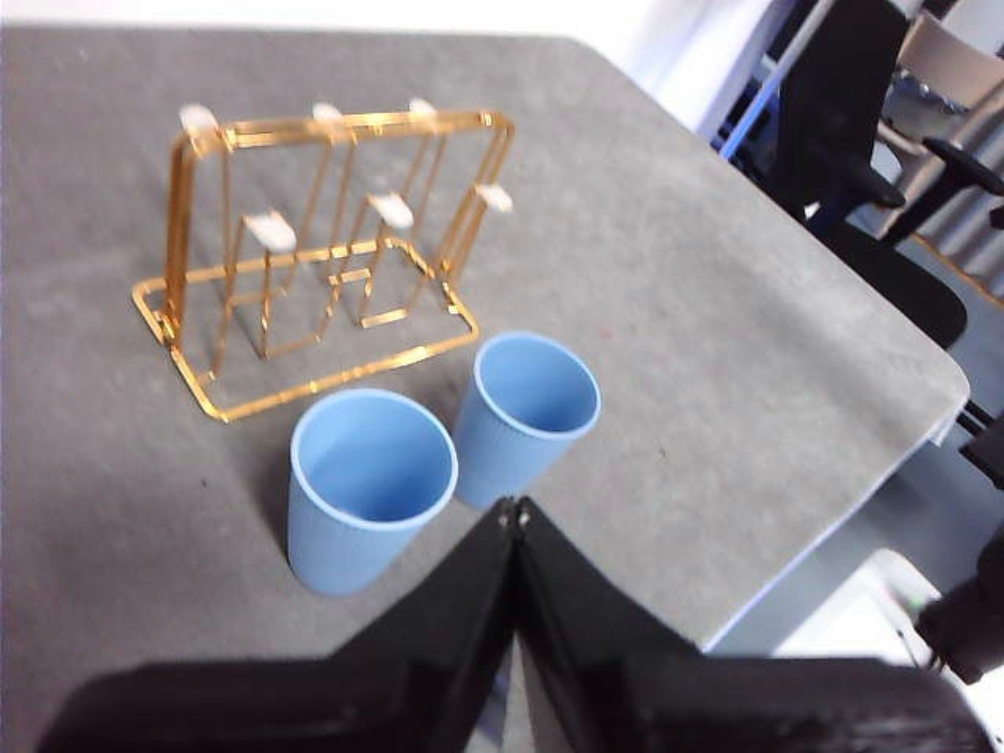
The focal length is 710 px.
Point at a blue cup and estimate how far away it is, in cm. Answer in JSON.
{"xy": [374, 458], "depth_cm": 41.2}
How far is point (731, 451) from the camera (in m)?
0.624
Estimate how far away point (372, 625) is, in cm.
8.6
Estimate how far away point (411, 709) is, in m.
0.057
